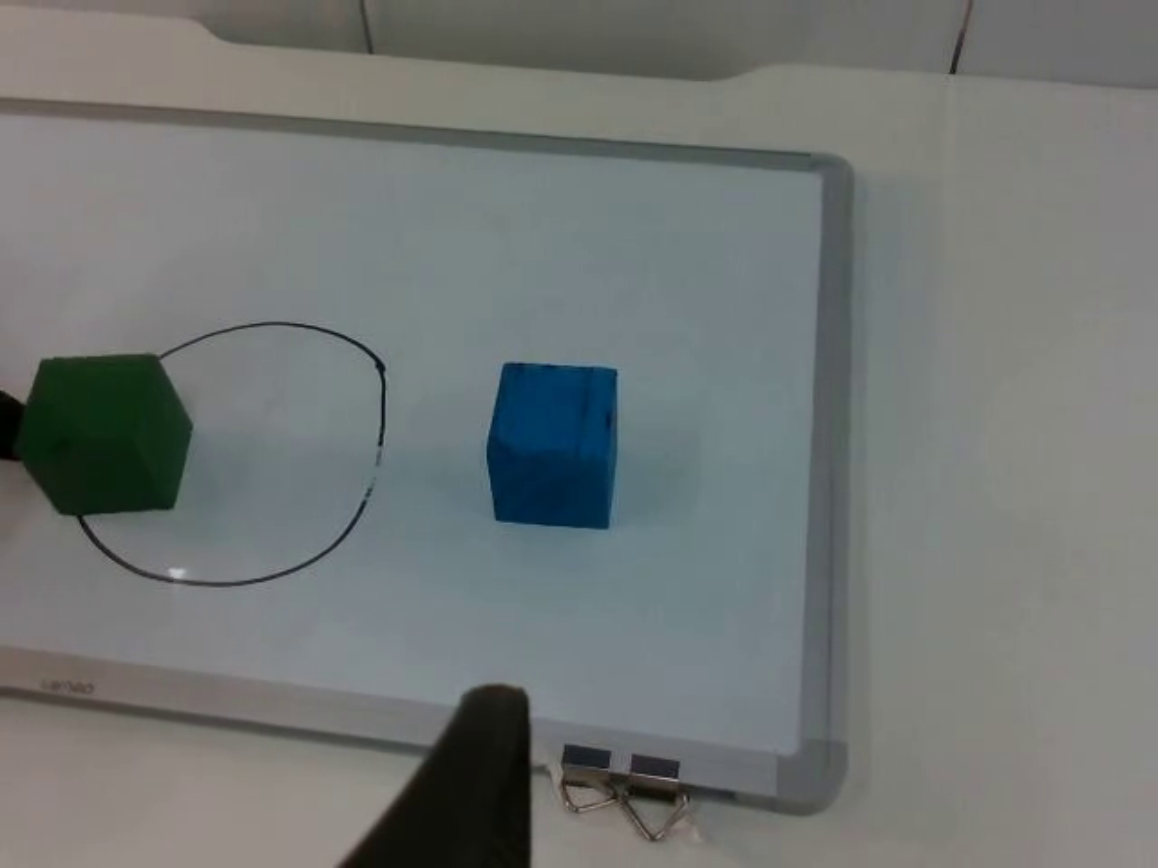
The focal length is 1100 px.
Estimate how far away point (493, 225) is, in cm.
60.3
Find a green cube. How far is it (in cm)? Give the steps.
Position in the image: (105, 429)
Edges: (99, 356), (108, 513)
Size in the image = √((108 - 99)² + (513 - 356)²) = 157 px
Actual size ≈ 6.6 cm
Depth = focal length · actual size / size in the image = 1100 · 6.6 / 157 = 46.2 cm
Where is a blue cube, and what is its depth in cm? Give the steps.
Position in the image: (552, 425)
Edges: (547, 525), (556, 366)
Size in the image = √((556 - 547)² + (525 - 366)²) = 159 px
Actual size ≈ 6.7 cm
Depth = focal length · actual size / size in the image = 1100 · 6.7 / 159 = 46.4 cm
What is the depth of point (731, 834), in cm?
38.6
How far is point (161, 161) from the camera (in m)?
0.650
